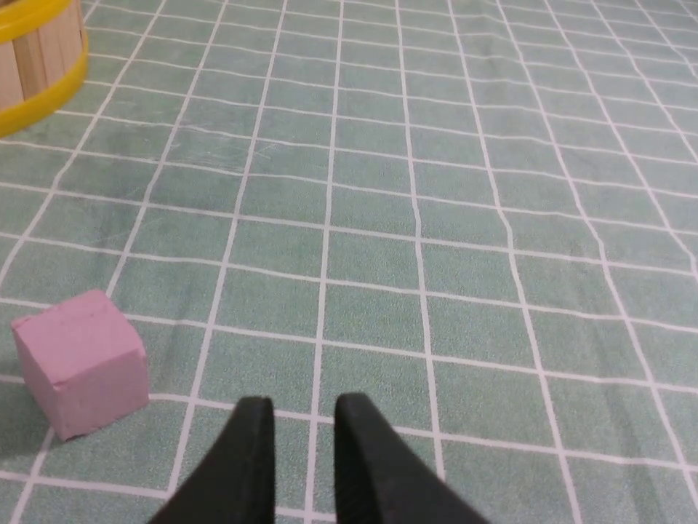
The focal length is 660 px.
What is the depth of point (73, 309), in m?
0.244
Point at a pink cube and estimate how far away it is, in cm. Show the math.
Position in the image: (80, 361)
Endpoints: (60, 304), (109, 424)
Size in pixels = √((109 - 60)² + (424 - 304)²) = 130 px
Real size ≈ 4.9 cm
Depth = focal length × real size / size in pixels = 660 × 4.9 / 130 = 24.9 cm
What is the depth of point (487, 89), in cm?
48.7
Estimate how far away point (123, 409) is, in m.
0.250
